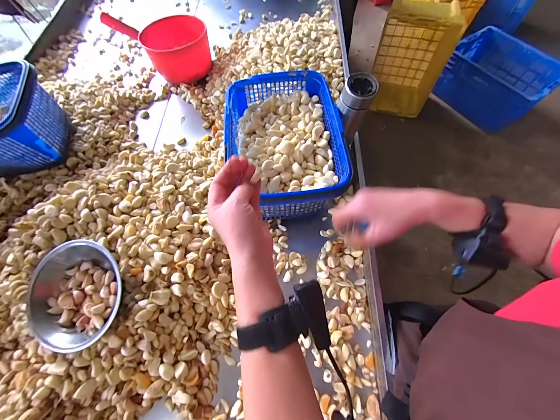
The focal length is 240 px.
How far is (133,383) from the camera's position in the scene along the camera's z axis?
16.98 inches

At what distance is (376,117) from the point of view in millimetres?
1525

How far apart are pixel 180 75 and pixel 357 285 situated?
2.653 feet

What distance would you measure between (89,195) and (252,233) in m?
0.45

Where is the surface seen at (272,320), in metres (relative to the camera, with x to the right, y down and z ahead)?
(-0.008, 0.107, 0.230)

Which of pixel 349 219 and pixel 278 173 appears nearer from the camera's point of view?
pixel 349 219

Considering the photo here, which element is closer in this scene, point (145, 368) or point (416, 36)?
point (145, 368)

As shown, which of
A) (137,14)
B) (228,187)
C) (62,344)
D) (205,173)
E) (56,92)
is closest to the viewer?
(228,187)

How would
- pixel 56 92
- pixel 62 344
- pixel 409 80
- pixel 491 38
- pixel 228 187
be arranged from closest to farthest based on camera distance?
pixel 228 187
pixel 62 344
pixel 56 92
pixel 491 38
pixel 409 80

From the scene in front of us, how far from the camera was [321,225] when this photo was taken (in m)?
0.58

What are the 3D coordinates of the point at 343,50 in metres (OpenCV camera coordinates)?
(0.186, -0.468, 0.698)

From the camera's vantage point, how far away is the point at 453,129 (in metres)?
1.43

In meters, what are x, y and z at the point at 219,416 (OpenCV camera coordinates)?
(-0.110, 0.374, 0.431)

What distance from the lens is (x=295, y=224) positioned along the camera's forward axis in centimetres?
58.9

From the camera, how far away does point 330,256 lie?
539mm

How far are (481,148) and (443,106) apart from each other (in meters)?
0.34

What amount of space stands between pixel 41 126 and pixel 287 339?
0.78 m

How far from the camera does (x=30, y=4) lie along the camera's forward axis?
1659 millimetres

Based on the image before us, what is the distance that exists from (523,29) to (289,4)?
4.926 ft

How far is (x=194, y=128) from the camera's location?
2.415 ft

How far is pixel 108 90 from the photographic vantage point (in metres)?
0.79

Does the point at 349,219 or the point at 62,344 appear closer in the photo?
the point at 349,219

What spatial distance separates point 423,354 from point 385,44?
163.3 cm
